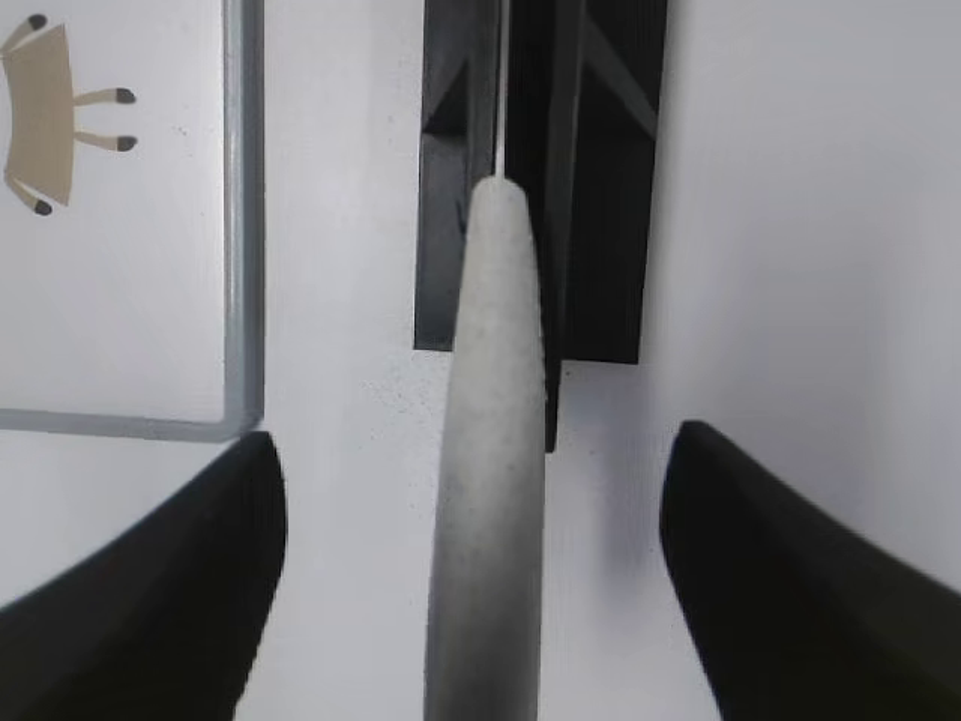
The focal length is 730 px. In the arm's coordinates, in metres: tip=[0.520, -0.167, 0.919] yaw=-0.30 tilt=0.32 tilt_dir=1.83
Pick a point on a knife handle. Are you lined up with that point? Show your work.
Knife handle: at (490, 451)
Going straight down, the gripper lands at: (476, 487)
Offset right in the picture ≈ 0.003 m
Offset up in the picture ≈ 0.007 m
Picture right, in the arm's axes = (cos(yaw), sin(yaw)) = (cos(-0.30), sin(-0.30)) = (0.955, -0.296)
Picture up, in the arm's axes = (-sin(yaw), cos(yaw)) = (0.296, 0.955)
Move = offset right × picture right + offset up × picture up = 0.003 × (0.955, -0.296) + 0.007 × (0.296, 0.955) = (0.005, 0.006) m
Goal = tip + move = (0.520, -0.167) + (0.005, 0.006) = (0.525, -0.161) m
Distance to move = √(0.005² + 0.006²) = 0.008 m
Lined up (within 0.02 m)? 0.008 < 0.02, so yes
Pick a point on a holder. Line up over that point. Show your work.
Holder: at (599, 181)
Going straight down, the gripper lands at: (476, 487)
Offset right in the picture ≈ 0.021 m
Offset up in the picture ≈ 0.056 m
Picture right, in the arm's axes = (cos(yaw), sin(yaw)) = (cos(-0.30), sin(-0.30)) = (0.955, -0.296)
Picture up, in the arm's axes = (-sin(yaw), cos(yaw)) = (0.296, 0.955)
Move = offset right × picture right + offset up × picture up = 0.021 × (0.955, -0.296) + 0.056 × (0.296, 0.955) = (0.037, 0.047) m
Goal = tip + move = (0.520, -0.167) + (0.037, 0.047) = (0.557, -0.120) m
Distance to move = √(0.037² + 0.047²) = 0.060 m
Lined up already (within 0.02 m)? 0.060 ≥ 0.02, so no
